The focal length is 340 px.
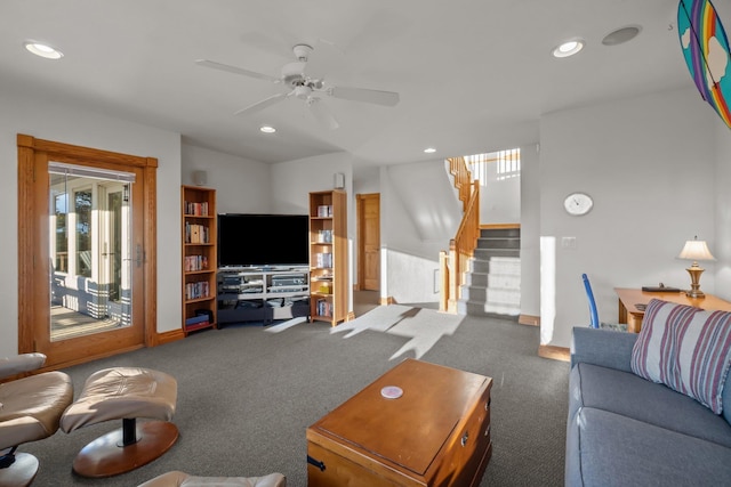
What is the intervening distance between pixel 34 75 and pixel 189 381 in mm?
2764

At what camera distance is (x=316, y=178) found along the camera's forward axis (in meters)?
5.36

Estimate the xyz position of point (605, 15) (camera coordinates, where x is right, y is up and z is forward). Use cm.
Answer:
(139, 132, 196)

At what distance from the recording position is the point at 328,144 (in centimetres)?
467

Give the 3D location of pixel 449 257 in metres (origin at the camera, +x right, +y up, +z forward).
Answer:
(1.33, -0.22, 5.36)

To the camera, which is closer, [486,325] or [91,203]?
[91,203]

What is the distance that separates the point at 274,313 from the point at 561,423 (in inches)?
146

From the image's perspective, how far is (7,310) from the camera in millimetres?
2957

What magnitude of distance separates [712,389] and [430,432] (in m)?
1.33

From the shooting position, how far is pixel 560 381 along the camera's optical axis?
2.87m

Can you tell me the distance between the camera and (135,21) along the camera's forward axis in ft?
6.66

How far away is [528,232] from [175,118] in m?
4.56

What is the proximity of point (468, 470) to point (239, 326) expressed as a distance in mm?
3893

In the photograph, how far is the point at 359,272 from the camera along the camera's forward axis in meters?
7.52

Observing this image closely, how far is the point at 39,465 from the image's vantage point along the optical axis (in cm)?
185

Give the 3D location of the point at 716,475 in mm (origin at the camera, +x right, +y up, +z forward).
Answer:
(1152, -761, 1114)

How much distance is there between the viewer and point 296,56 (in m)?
2.36

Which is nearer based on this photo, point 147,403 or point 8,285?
point 147,403

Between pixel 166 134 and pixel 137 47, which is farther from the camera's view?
pixel 166 134

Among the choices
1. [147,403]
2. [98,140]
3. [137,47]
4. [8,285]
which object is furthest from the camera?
[98,140]

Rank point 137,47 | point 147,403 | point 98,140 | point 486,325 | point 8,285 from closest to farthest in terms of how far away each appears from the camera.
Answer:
point 147,403
point 137,47
point 8,285
point 98,140
point 486,325

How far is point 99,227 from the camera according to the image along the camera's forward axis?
144 inches

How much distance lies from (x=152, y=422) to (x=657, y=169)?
4.51 meters
